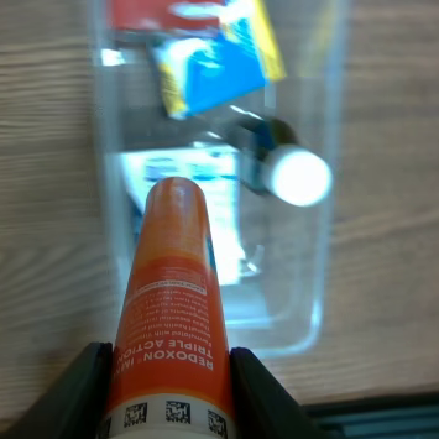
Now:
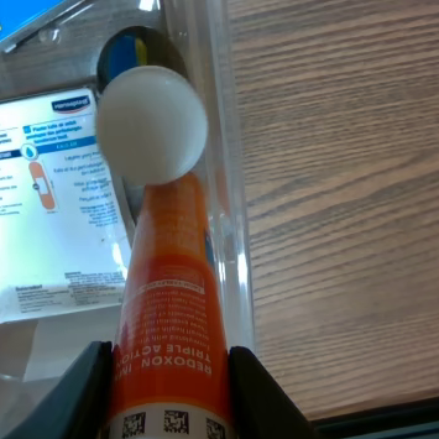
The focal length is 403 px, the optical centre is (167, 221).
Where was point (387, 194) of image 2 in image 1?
[396, 233]
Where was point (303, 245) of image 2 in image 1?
[336, 262]
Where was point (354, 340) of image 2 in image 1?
[365, 339]
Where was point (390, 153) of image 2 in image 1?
[400, 206]
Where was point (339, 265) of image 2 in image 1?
[359, 280]
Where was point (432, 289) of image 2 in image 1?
[423, 305]
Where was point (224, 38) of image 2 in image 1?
[303, 123]
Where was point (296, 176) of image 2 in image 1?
[337, 214]
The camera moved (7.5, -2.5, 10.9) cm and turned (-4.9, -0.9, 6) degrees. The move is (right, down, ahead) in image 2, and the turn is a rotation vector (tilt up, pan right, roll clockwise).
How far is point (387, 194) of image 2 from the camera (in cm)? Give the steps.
Same point in image 1: (396, 233)
Lens distortion: small
Corrected for the turn = (396, 233) rotated by (4.9, 0.9, -6) degrees = (403, 174)
Disparity in y = 174 - 194 = -20 px
Pixels from centre = 174 - 221 = -47 px
Depth = (focal length * move down - pixels from centre * move ahead) / disparity = (403 * (-2.5) - (-47) * 10.9) / (-20) = (-1007.5 - (-512.3)) / (-20) = -495.2 / (-20) = 24.8 cm
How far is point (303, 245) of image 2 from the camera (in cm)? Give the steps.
Same point in image 1: (336, 262)
Lens distortion: small
Corrected for the turn = (336, 262) rotated by (4.9, 0.9, -6) degrees = (345, 209)
Disparity in x = 345 - 303 = 42 px
Pixels from centre = 345 - 167 = 178 px
Depth = (focal length * move right - pixels from centre * move ahead) / disparity = (403 * 7.5 - 178 * 10.9) / 42 = (3022.5 - 1940.2) / 42 = 1082.3 / 42 = 25.8 cm
